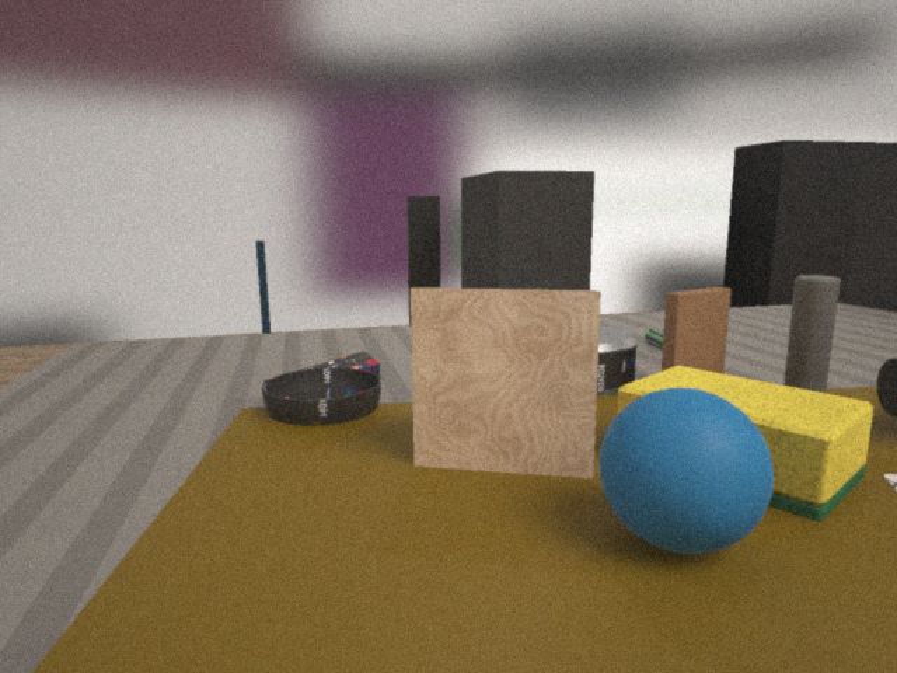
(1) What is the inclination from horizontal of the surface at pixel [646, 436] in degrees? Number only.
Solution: 51
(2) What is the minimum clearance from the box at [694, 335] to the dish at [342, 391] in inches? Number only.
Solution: 6.9
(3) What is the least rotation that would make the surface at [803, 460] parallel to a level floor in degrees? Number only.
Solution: 90
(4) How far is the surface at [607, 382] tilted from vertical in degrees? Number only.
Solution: 1
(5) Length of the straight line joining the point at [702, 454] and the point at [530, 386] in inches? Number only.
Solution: 3.6
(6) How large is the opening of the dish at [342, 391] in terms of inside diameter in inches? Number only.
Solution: 2.7
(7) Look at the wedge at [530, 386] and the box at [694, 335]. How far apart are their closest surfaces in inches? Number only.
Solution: 2.6
